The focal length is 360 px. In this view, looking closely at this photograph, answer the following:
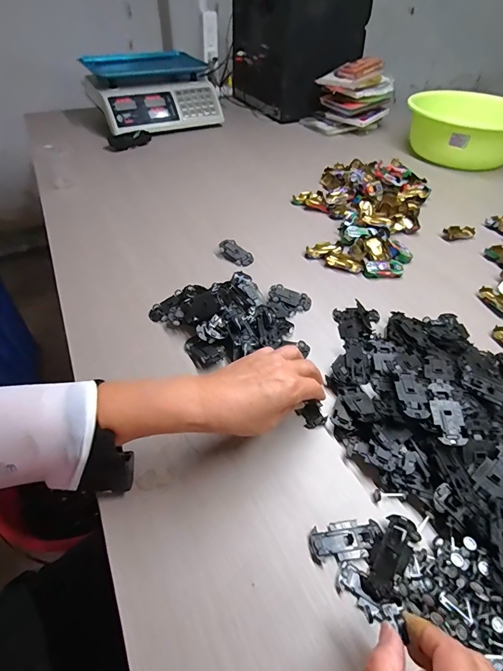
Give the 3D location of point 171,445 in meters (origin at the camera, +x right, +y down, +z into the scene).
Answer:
(-0.082, 0.113, 0.376)

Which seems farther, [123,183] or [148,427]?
[123,183]

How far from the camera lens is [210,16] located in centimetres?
113.3

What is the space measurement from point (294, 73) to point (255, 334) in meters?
0.978

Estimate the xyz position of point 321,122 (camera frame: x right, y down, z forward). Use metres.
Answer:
(0.211, -0.646, 1.108)

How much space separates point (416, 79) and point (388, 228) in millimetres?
1852

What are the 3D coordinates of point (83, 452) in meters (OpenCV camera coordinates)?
(-0.132, 0.092, 0.287)

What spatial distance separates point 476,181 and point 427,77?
5.072 feet

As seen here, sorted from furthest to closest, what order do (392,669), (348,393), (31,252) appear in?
(31,252)
(348,393)
(392,669)

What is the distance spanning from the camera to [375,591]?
0.960ft

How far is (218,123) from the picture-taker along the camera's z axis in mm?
1098

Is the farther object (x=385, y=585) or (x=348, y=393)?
(x=348, y=393)

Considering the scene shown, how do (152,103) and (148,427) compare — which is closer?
(148,427)

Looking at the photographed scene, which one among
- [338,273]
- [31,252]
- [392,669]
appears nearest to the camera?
[392,669]

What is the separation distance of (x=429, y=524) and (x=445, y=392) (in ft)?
0.429

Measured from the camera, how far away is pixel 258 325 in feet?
1.550

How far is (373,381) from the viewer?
1.379ft

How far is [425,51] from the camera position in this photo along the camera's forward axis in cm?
199.7

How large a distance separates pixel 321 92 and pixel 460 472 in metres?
1.175

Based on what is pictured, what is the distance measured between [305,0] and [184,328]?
39.45 inches

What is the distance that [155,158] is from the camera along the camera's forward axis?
3.324 feet

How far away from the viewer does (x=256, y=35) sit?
1117mm

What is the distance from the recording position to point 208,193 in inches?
42.07
